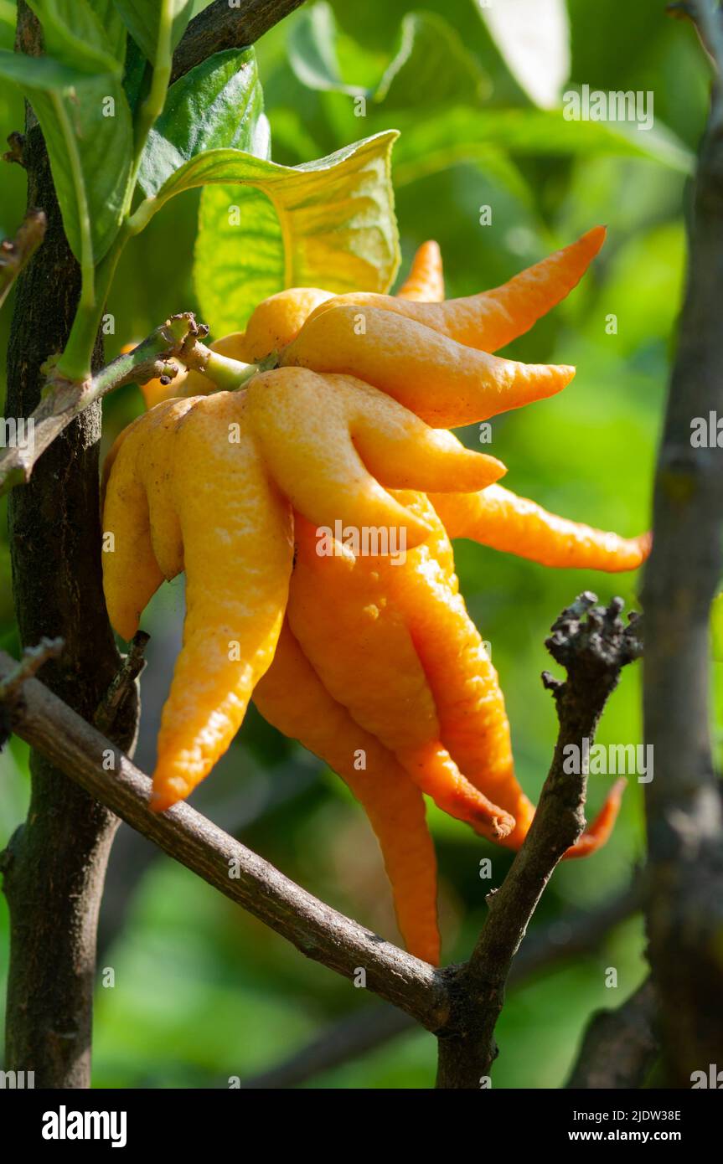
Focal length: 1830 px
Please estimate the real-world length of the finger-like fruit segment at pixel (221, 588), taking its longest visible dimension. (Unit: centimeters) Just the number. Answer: 8.4
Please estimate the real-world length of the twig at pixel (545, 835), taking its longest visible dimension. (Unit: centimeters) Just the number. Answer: 11.0
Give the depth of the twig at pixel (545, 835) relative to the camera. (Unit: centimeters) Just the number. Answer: 39.1
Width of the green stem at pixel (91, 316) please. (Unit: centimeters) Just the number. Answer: 0.5
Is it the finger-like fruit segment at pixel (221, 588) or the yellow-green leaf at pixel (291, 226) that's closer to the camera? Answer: finger-like fruit segment
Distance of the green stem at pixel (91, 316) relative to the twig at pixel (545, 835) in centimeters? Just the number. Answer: 14.7
